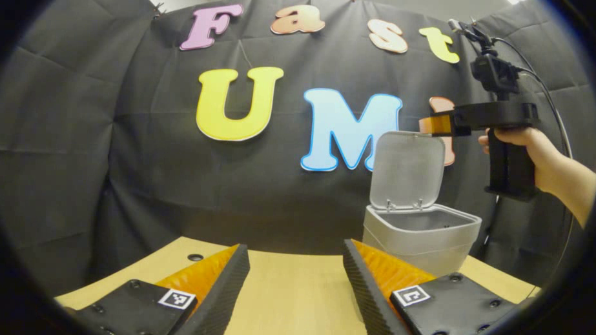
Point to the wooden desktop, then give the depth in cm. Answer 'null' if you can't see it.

(294,304), 43.3 cm

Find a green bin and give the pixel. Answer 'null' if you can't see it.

null

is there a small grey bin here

Yes.

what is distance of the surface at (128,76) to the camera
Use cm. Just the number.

67.7

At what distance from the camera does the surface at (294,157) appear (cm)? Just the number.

73.3

